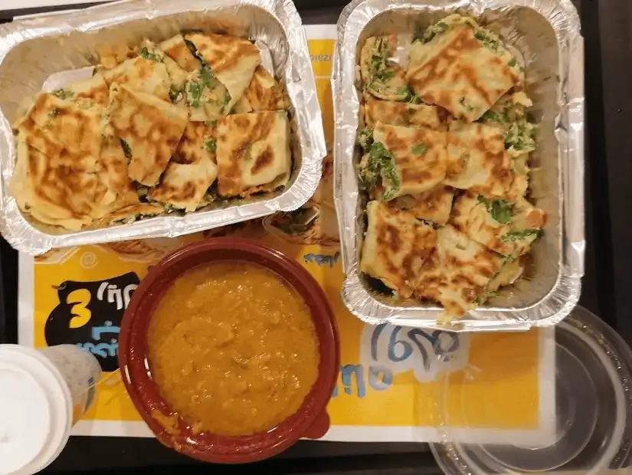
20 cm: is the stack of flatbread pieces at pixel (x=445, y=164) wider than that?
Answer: No
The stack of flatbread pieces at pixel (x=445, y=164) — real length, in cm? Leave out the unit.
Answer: 18.3
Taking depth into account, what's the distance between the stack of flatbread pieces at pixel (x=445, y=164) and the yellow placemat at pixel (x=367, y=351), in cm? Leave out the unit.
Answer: 13.7
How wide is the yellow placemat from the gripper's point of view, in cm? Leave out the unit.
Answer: 36.0
